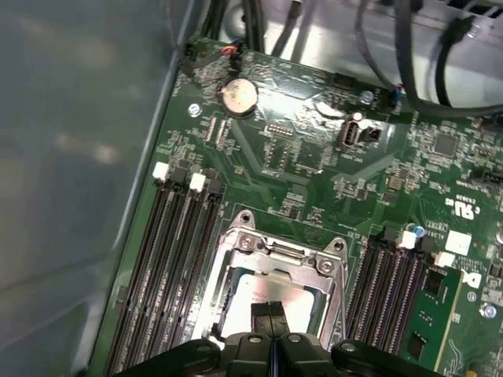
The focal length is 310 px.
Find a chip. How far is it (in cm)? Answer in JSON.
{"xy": [446, 141], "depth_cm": 18.0}
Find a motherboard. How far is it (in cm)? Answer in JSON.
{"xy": [299, 188], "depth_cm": 18.1}
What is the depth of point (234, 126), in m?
0.182
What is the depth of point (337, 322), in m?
0.175
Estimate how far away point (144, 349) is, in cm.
17.7
